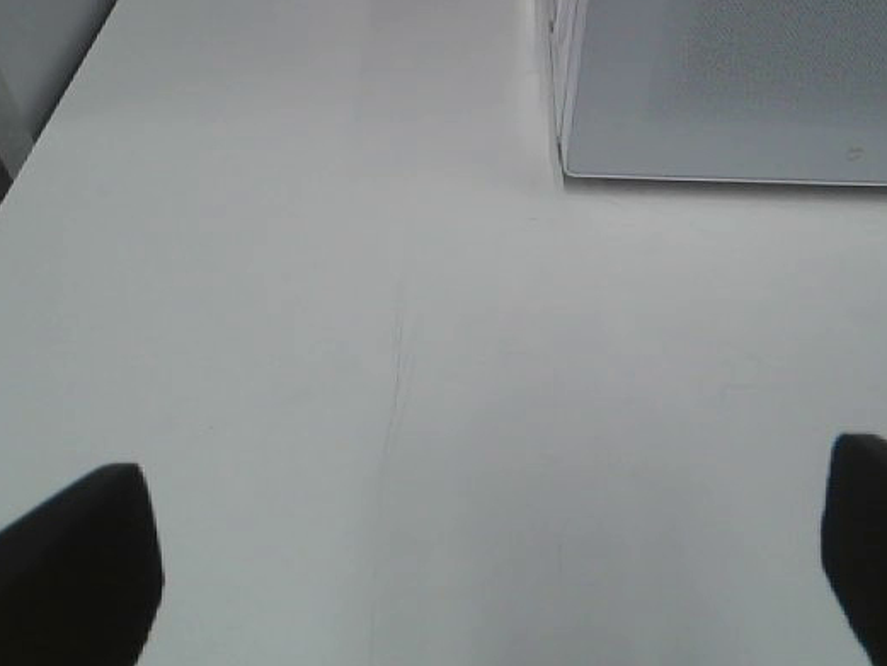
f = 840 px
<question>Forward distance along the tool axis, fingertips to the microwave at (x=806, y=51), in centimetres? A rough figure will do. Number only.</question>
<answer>38</answer>
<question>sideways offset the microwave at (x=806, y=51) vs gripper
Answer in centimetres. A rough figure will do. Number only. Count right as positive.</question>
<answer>18</answer>
